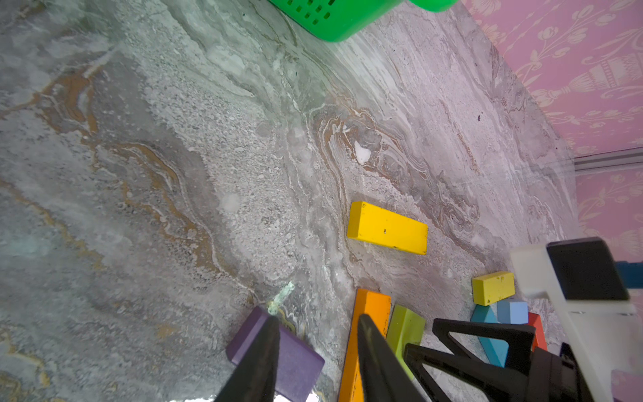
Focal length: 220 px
### What's the as-the-crow-flies distance from the orange block at column 374, row 306 to the spot at column 336, row 322? [inches]
Approx. 1.3 inches

### How far apart are the spot at column 577, row 39 and the purple block at column 298, row 361 in real space, point to point? [inches]
Approx. 23.9 inches

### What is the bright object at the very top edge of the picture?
A green plastic basket with holes.

### What's the distance to the spot at column 239, row 184 from the camera position? [inches]
Approx. 6.0 inches

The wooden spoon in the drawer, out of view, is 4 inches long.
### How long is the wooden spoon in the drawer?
The wooden spoon is 4 inches long.

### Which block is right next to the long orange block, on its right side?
The lime green block.

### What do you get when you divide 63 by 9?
Dividing 63 by 9 gives 7.

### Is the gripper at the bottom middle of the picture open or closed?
It is open.

